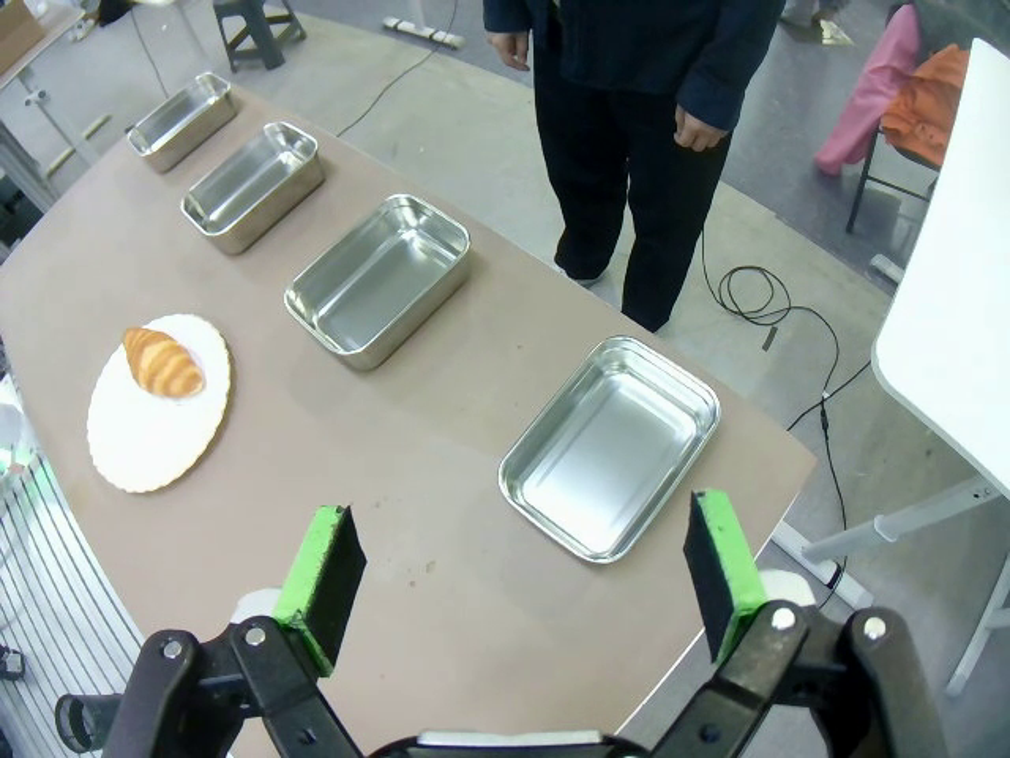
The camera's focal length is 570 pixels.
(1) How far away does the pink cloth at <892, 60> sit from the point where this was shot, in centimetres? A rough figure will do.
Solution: 123 cm
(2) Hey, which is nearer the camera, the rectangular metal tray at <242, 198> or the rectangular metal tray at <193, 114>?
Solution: The rectangular metal tray at <242, 198>
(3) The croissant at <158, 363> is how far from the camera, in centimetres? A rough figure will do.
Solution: 57 cm
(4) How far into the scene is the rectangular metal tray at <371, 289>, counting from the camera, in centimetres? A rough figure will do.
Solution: 62 cm
